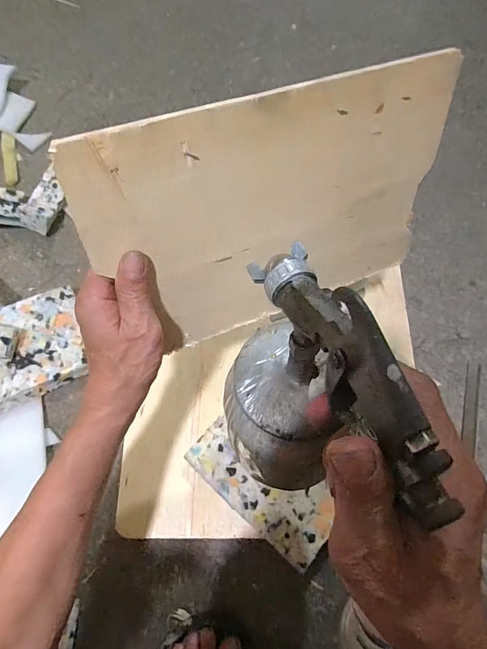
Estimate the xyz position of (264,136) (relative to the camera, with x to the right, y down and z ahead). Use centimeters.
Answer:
(1.4, -12.7, 26.5)

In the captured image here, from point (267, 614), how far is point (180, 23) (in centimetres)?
110.5

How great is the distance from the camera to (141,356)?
11.13 inches

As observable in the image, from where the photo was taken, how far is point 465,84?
0.834 meters

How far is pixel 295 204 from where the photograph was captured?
314mm

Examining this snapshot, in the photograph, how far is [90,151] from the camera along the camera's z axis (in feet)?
0.742

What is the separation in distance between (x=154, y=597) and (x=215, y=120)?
1.766 feet

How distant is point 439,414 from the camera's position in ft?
0.541

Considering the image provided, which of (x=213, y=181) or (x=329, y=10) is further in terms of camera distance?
(x=329, y=10)

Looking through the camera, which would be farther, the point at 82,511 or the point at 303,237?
the point at 303,237

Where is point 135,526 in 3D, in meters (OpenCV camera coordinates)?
(-0.139, 0.260, 0.501)

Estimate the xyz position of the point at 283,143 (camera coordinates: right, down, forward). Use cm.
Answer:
(2.8, -12.8, 27.4)

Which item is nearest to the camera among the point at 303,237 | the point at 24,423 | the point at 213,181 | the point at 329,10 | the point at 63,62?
the point at 213,181

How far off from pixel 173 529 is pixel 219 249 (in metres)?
0.381

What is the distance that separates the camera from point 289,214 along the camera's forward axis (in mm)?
317

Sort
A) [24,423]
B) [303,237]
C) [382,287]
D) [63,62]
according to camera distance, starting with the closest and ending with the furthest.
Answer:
[303,237] < [24,423] < [382,287] < [63,62]

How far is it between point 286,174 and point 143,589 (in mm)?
514

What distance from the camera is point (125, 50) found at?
82.4 cm

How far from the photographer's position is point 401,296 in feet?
2.024

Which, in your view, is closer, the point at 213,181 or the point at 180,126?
the point at 180,126

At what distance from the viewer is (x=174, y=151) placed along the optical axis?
0.245 m

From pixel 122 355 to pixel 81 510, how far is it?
11.8 cm

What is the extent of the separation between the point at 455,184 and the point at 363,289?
0.976 ft
